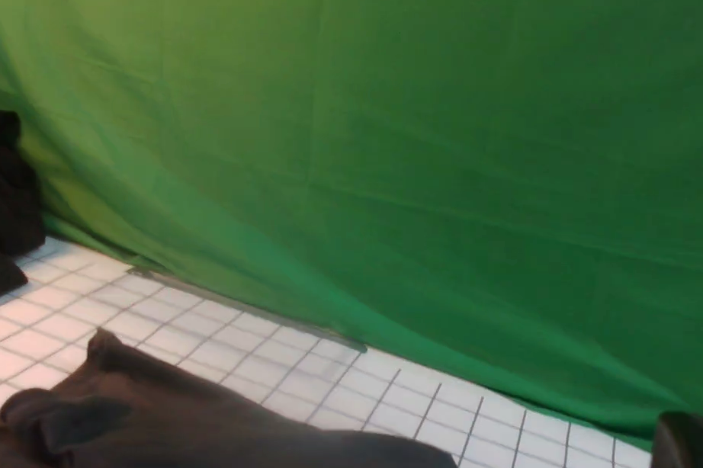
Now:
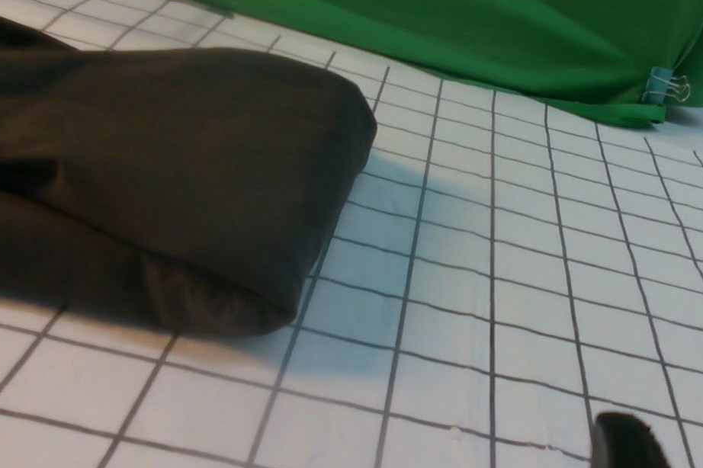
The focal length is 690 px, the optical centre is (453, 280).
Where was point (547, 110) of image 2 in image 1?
[615, 443]
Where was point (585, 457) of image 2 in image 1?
out of view
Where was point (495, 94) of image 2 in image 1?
[571, 426]
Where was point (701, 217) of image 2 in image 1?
out of view
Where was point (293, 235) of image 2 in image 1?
out of view
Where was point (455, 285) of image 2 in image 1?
out of view
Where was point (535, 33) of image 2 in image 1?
[606, 378]
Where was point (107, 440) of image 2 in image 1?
out of view
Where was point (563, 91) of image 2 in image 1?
[630, 427]
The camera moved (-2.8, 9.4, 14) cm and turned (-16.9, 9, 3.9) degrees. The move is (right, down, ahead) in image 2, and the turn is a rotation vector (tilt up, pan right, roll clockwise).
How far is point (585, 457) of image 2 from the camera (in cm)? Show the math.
Match in image 1: out of view, so can't triangulate
Depth by eye ≈ 30.9 cm
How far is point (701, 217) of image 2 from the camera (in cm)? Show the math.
Match in image 1: out of view, so can't triangulate
Depth by eye ≈ 53.4 cm
